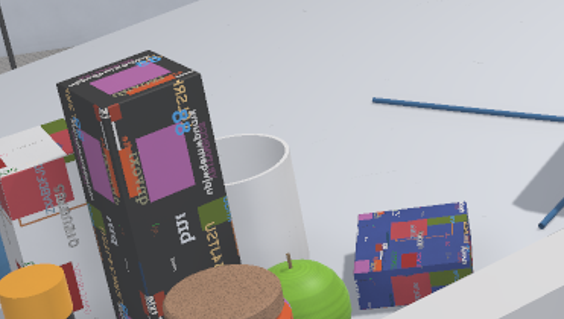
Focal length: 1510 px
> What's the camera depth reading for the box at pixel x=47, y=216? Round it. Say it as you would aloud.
One hundred three centimetres
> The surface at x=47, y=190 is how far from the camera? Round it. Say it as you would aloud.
One hundred two centimetres
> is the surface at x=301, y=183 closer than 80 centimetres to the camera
No
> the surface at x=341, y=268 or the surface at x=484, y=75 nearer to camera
The surface at x=341, y=268
